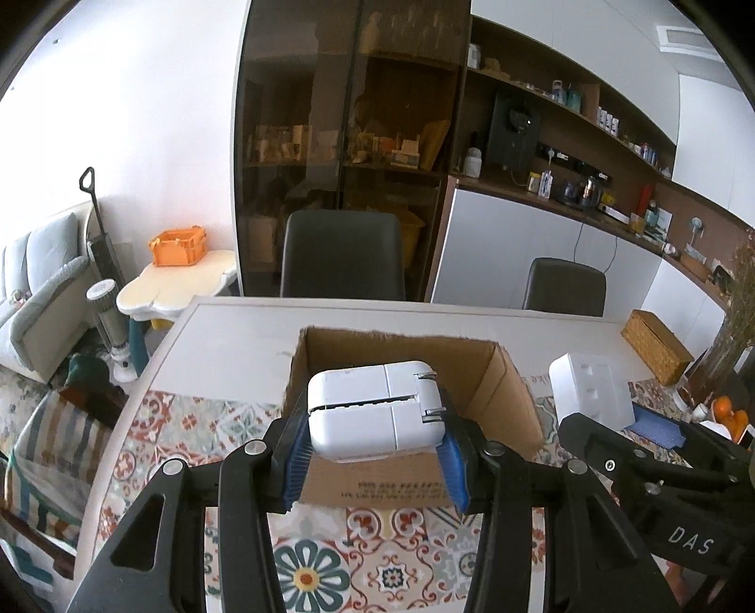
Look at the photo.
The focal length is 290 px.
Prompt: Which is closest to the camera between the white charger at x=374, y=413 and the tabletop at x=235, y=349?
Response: white charger

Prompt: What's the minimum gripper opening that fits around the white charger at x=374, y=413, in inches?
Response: 1.7

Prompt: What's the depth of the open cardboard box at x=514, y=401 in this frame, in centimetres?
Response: 27.6

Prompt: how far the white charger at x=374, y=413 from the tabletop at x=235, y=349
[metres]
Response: 0.469

